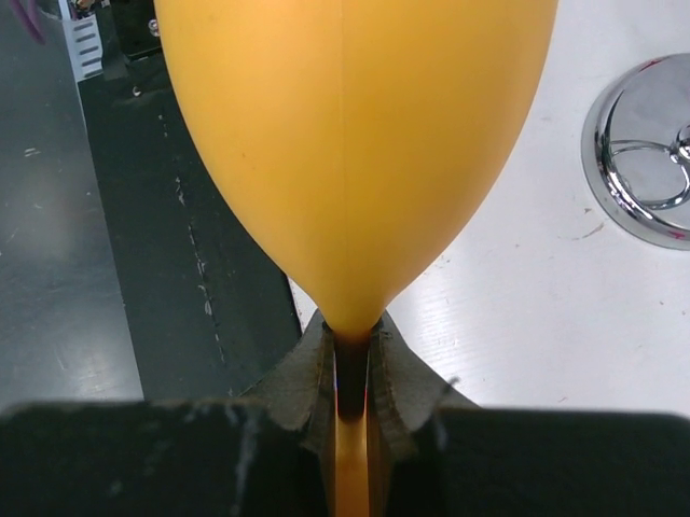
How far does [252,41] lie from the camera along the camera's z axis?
0.239 ft

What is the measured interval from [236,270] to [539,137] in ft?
0.85

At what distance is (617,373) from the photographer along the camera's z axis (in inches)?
12.95

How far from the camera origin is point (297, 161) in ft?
0.27

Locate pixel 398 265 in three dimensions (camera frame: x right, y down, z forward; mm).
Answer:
(11, 1, 95)

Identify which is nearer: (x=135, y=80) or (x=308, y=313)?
(x=308, y=313)

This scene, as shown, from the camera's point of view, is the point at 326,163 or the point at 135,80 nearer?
the point at 326,163

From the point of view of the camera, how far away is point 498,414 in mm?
33

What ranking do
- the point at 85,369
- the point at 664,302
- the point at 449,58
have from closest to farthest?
the point at 449,58 → the point at 664,302 → the point at 85,369

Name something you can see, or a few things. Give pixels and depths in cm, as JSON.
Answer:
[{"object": "bowl", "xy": [354, 141], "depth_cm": 7.8}]

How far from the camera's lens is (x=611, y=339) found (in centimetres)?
33.2

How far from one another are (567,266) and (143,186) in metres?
0.34

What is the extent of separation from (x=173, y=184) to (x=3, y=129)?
161 millimetres

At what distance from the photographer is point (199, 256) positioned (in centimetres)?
37.1

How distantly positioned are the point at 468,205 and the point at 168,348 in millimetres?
324

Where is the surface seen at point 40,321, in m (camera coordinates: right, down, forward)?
(-0.244, 0.050, 0.376)

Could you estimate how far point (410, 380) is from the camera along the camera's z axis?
8.8 centimetres

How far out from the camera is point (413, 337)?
1.135 feet
